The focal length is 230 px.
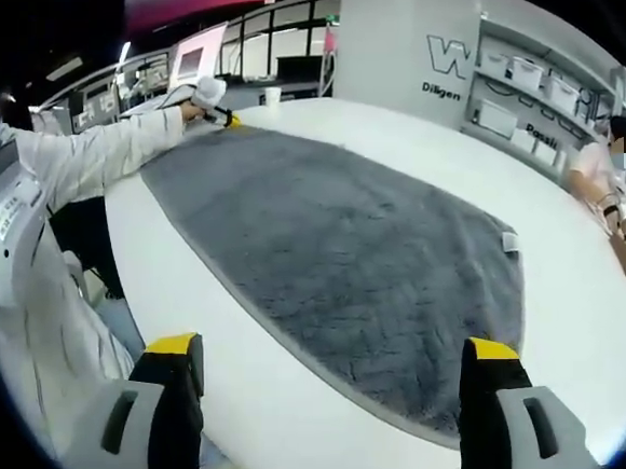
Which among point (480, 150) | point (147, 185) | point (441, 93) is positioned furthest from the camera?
point (441, 93)

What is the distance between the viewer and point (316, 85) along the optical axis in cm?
251.7

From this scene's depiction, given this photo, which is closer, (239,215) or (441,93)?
(239,215)

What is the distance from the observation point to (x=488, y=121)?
1487 mm

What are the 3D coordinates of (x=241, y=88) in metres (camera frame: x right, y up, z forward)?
(-0.820, 1.614, 2.070)

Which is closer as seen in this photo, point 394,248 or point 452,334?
point 452,334

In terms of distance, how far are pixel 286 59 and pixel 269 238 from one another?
4245 millimetres

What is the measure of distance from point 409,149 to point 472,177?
0.545 ft

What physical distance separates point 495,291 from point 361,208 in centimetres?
19.0

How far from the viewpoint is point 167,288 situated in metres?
0.18

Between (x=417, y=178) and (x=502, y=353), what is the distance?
13.37 inches

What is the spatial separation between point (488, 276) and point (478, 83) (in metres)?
2.68

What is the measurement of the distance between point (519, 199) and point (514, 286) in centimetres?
32.7

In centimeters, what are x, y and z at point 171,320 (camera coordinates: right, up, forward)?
(-12.1, -7.2, 15.5)

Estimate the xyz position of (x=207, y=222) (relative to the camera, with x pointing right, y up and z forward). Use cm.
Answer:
(-12.4, 1.4, 24.9)

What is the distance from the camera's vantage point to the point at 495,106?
4.415ft

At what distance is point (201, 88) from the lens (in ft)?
1.31

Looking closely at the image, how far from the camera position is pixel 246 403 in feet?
0.37

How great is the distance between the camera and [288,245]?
224mm

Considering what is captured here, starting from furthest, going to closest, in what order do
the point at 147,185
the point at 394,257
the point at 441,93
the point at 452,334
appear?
the point at 441,93, the point at 147,185, the point at 394,257, the point at 452,334

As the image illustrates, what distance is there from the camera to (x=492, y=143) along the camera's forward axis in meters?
1.60

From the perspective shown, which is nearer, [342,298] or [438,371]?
[438,371]

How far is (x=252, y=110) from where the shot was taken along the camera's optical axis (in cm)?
80.5
